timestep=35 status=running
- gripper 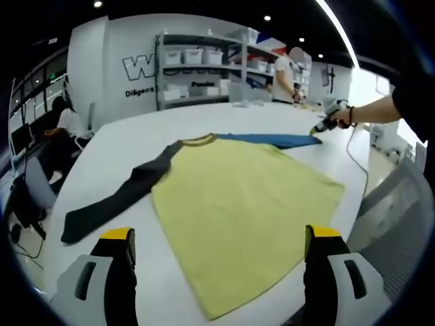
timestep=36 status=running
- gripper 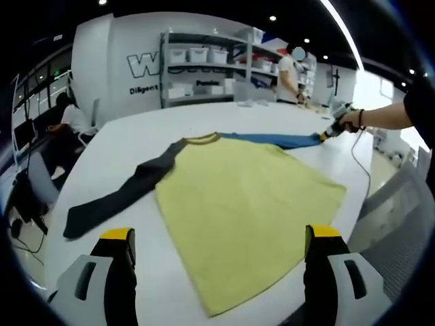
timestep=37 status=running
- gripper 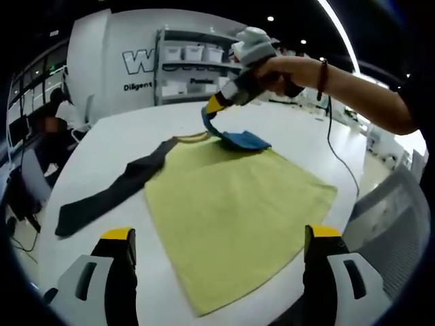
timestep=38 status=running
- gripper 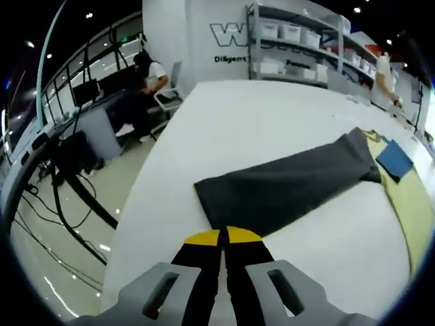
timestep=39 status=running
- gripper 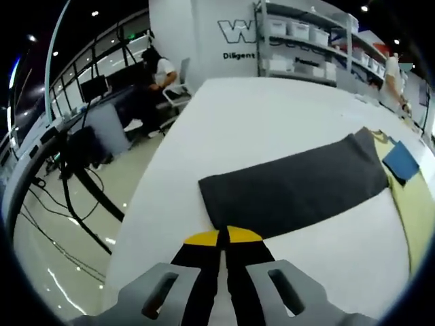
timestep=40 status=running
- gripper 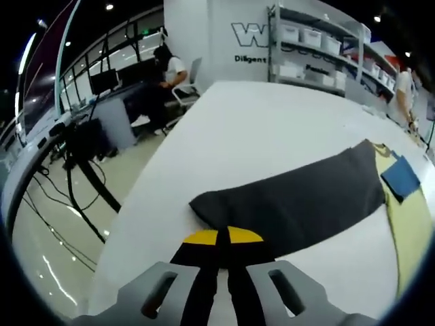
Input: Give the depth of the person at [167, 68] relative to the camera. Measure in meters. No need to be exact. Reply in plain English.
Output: Looking through the camera, the person at [167, 68] is about 1.44 m away.
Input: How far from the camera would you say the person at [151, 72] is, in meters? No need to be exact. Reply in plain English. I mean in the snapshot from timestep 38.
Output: Measured from the camera, the person at [151, 72] is 1.34 m away.
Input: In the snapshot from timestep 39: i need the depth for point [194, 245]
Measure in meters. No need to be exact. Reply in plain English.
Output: Point [194, 245] is at a depth of 0.08 m.
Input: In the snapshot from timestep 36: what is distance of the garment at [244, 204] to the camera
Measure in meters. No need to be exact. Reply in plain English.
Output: The garment at [244, 204] appears at a camera distance of 0.24 m.
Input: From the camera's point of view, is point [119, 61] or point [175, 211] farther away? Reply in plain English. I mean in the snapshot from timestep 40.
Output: In terms of distance to the camera, between point [175, 211] and point [119, 61] the larger belongs to point [119, 61].
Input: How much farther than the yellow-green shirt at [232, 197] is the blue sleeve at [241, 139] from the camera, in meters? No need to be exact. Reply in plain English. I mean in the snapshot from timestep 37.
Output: Along the depth axis, the blue sleeve at [241, 139] lies beyond the yellow-green shirt at [232, 197] by 0.22 m.
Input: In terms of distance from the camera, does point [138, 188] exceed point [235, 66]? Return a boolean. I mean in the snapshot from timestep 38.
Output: false
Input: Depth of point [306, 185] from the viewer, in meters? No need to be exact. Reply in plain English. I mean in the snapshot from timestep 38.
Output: Seen from the camera, point [306, 185] lies at a depth of 0.15 m.
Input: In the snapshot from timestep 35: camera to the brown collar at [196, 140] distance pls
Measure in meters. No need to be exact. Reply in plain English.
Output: The brown collar at [196, 140] is at a depth of 0.46 m.
